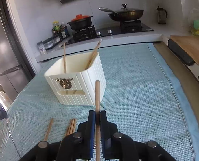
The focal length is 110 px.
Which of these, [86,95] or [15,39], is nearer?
[86,95]

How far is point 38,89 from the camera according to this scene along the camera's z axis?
50.1 cm

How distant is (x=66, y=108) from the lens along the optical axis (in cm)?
35.0

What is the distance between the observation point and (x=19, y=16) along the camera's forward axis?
2.091ft

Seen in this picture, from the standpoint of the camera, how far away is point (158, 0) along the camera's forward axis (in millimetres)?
836

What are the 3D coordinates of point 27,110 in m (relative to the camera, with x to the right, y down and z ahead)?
(-0.305, 0.125, 0.386)

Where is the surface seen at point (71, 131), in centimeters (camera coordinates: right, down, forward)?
(-7.3, 13.3, 26.1)

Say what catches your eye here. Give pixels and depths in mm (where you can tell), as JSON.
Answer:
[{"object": "cutting board", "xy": [197, 49]}, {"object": "red-lidded pot", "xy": [80, 22], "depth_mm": 867}, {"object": "wooden chopstick", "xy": [97, 96], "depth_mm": 140}, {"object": "cream utensil holder", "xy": [78, 83], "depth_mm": 287}, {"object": "wok", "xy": [125, 13], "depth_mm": 708}]

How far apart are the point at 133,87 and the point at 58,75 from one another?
233mm

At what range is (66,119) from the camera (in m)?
0.303

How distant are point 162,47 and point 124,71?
0.345 meters

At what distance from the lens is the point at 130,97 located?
324mm

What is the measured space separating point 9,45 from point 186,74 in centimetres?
128.7

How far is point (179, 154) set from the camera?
0.479ft

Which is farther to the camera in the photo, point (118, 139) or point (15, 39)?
point (15, 39)

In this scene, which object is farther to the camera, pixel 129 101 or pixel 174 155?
pixel 129 101

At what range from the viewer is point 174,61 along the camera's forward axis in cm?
42.2

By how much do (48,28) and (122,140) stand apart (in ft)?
4.253
